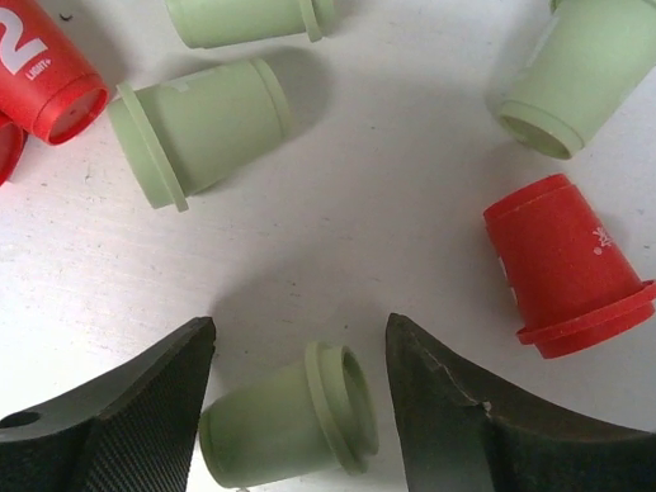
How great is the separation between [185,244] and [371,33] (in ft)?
0.283

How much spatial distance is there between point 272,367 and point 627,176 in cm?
12.4

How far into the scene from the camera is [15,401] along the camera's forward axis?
148mm

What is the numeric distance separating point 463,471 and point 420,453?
0.030 meters

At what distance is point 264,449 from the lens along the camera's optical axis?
0.388 feet

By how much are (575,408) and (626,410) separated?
1.6 centimetres

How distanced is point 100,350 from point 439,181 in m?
0.117

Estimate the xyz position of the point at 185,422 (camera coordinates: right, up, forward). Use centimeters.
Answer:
(-3.4, -4.2, 11.5)

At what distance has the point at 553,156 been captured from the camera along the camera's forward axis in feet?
0.497

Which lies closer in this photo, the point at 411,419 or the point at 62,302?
the point at 411,419

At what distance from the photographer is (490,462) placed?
0.219 ft

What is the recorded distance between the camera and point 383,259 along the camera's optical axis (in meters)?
0.154

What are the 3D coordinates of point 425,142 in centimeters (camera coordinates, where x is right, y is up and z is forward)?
(3.0, 3.1, 15.6)

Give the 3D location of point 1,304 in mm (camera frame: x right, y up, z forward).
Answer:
(-102, -18, 149)

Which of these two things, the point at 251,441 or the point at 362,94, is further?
the point at 362,94

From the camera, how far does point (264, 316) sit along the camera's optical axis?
0.152 metres

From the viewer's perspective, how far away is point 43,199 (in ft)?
0.494

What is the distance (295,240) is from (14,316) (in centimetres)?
9.1

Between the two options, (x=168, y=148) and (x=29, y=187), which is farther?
(x=29, y=187)

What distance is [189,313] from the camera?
5.94 inches

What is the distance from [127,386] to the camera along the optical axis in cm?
9.0
